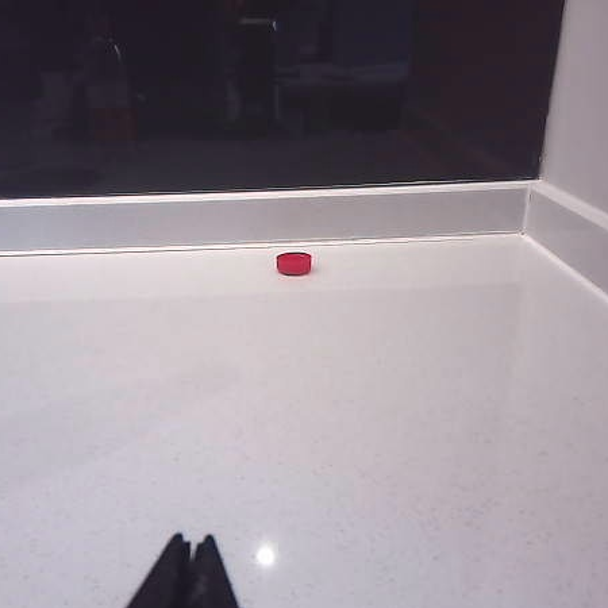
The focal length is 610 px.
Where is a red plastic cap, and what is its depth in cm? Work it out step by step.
Pixel: (293, 264)
Edge pixels: (276, 264), (311, 264)
Apparent size = 311 - 276 = 35 px
Real size ~ 3.2 cm
Distance from the camera = focal length * real size / apparent size = 610 * 3.2 / 35 = 55.8 cm
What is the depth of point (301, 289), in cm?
52.8
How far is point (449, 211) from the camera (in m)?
0.638
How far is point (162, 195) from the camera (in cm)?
64.4
